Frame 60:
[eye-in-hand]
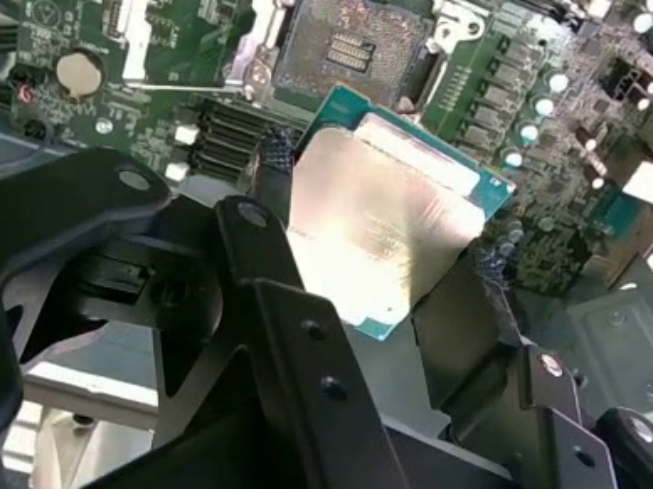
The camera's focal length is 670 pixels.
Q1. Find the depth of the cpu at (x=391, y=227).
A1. about 5.8 inches

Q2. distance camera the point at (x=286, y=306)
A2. about 3.4 inches

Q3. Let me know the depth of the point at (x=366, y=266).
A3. about 6.0 inches

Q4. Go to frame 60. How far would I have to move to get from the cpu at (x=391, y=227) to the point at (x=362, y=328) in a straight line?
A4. about 1.2 inches

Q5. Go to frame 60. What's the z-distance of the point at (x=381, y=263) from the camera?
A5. about 6.0 inches

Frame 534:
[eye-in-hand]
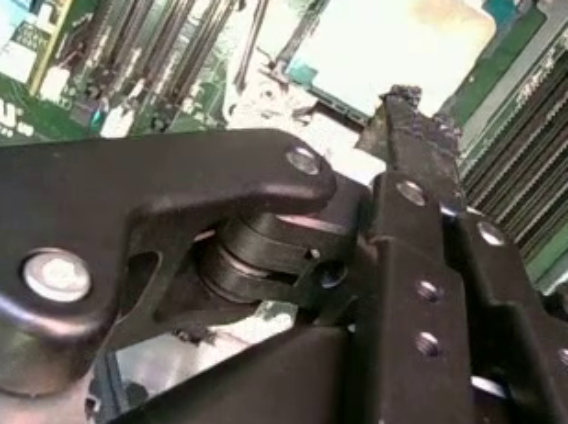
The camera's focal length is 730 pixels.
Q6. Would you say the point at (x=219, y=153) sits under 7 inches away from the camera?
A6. yep

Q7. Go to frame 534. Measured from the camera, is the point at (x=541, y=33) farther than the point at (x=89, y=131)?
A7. nope

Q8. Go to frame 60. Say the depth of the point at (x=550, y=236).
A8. about 14.0 inches

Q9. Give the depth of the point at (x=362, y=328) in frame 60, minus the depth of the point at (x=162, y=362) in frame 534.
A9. -5.9 inches

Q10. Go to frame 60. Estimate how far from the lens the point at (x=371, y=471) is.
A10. about 2.7 inches

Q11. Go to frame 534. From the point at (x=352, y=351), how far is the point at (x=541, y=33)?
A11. about 5.8 inches

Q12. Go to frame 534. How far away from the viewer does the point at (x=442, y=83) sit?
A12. about 8.0 inches

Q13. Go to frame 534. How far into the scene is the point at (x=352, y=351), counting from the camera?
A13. about 3.3 inches

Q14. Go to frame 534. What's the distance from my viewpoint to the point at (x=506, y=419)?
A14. about 3.5 inches

